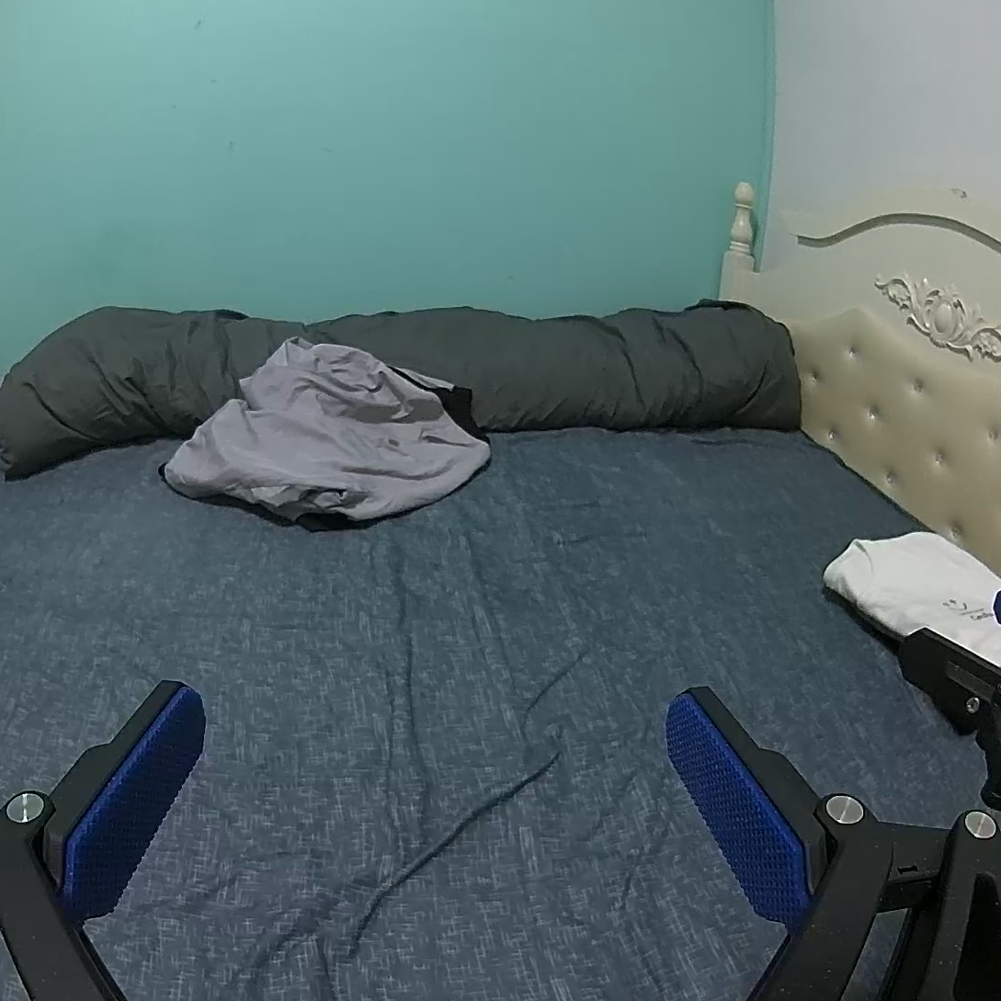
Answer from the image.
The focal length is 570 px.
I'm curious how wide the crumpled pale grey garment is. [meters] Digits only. 0.440
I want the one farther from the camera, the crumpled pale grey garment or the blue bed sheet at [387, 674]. crumpled pale grey garment
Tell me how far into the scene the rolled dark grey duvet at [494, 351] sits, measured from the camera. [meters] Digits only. 1.119
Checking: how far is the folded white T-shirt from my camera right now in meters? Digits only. 0.549
